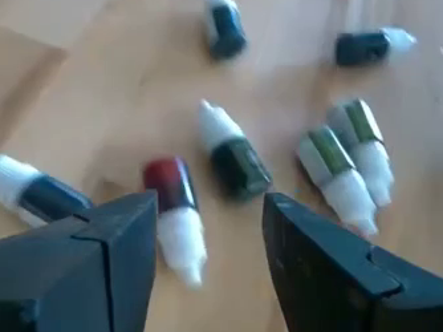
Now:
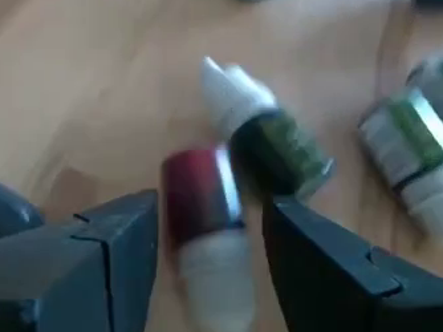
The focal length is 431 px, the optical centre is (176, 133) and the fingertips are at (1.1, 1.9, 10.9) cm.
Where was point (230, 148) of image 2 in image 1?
[209, 162]
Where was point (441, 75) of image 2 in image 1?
[345, 113]
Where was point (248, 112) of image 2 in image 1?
[224, 138]
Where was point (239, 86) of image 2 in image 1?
[220, 120]
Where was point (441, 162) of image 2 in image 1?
[342, 171]
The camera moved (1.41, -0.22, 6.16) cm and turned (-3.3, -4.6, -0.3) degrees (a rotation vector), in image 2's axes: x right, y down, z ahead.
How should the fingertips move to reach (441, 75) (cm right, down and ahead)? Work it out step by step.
Match in image 1: (345, 113)
Lens distortion: small
With the camera's turn undone = (345, 113) rotated by (3.3, 4.6, 0.3) degrees = (387, 88)
Parallax in x = 387 - 441 = -54 px
Pixels from centre = 387 - 176 = 211 px
Depth = (focal length · move right - pixels from centre · move ahead) / parallax = (431 · 1.41 - 211 · 6.16) / (-54) = (607.71 - 1299.76) / (-54) = -692.05 / (-54) = 12.8 cm
Right of the camera ≈ 8.0 cm
Down from the camera ≈ -1.8 cm
From the fingertips = (right, down, depth) - fingertips = (8.0, -1.8, 12.8) - (1.1, 1.9, 10.9) = (6.9, -3.7, 1.9) cm
Between the fingers? no
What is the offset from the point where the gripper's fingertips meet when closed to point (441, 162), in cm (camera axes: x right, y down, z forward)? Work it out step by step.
Match in image 1: (342, 171)
Lens distortion: small
With the camera's turn undone = (342, 171) rotated by (3.3, 4.6, 0.3) degrees = (382, 148)
Parallax in x = 382 - 441 = -59 px
Pixels from centre = 382 - 176 = 206 px
Depth = (focal length · move right - pixels from centre · move ahead) / parallax = (431 · 1.41 - 206 · 6.16) / (-59) = (607.71 - 1268.96) / (-59) = -661.25 / (-59) = 11.2 cm
Right of the camera = (x - centre x) · depth / focal length = (441 - 176) · 11.2 / 431 = 6.9 cm
Down from the camera = (y - centre y) · depth / focal length = (162 - 133) · 11.2 / 431 = 0.8 cm
From the fingertips = (right, down, depth) - fingertips = (6.9, 0.8, 11.2) - (1.1, 1.9, 10.9) = (5.8, -1.1, 0.3) cm
Between the fingers? no
